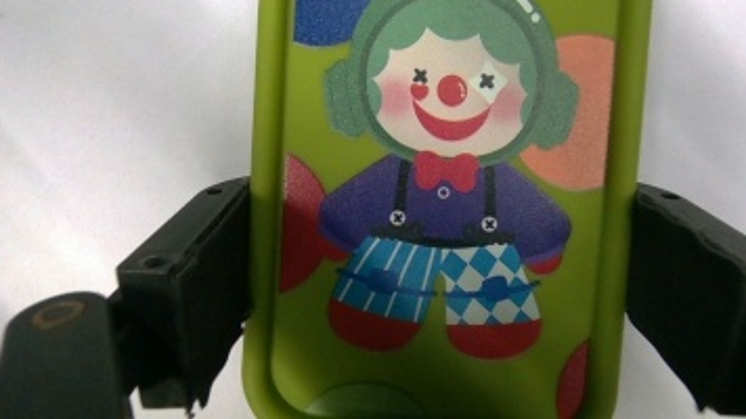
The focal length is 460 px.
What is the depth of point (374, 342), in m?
0.078
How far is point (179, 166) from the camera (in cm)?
10.4
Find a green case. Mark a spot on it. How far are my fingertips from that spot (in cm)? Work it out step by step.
Where the fingertips would meet: at (424, 194), depth ≈ 11.2 cm
Green case: at (447, 177), depth ≈ 7.6 cm
Forward = object depth - fingertip depth = 7.6 - 11.2 = -3.6 cm
Right of the fingertips ≈ 0.1 cm
Down from the fingertips ≈ -0.5 cm
Distance = √(forward² + right² + down²) = √((-3.6)² + 0.1² + (-0.5)²) = 3.6 cm
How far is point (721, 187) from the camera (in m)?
0.100
